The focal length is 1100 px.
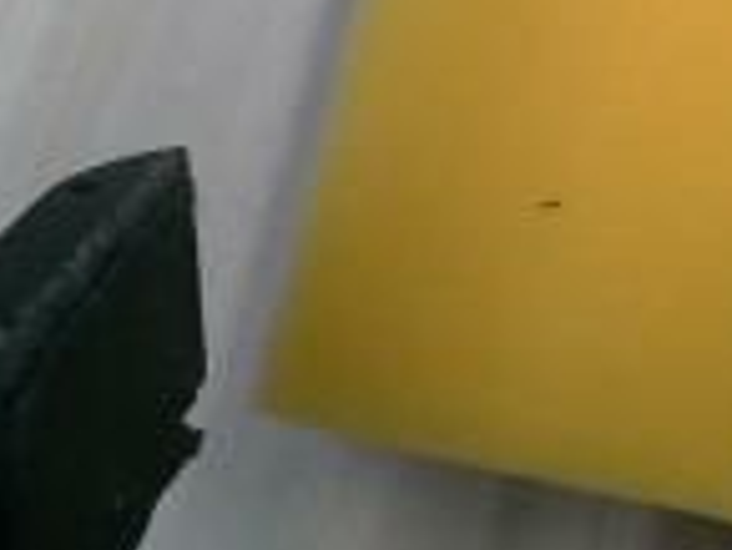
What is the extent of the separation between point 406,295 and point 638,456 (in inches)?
1.12

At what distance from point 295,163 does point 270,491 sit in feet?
0.14

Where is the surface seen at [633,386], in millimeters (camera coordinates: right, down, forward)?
(27, 11, 109)

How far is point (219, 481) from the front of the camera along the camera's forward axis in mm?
150

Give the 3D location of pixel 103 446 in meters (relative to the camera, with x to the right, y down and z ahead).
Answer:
(-0.018, 0.012, 0.081)

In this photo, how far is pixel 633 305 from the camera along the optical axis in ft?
0.36

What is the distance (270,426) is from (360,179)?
0.05 metres

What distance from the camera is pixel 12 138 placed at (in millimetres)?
163

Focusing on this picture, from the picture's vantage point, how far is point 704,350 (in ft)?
0.35

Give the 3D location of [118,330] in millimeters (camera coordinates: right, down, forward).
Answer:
(-17, 4, 82)

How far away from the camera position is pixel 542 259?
0.11m

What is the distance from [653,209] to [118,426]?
0.188ft

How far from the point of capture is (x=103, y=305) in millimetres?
80

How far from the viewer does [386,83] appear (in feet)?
0.39

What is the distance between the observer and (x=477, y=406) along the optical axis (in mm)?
112

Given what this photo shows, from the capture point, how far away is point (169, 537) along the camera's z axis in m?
0.15

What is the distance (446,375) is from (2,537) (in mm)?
52

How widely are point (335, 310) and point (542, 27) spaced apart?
38mm
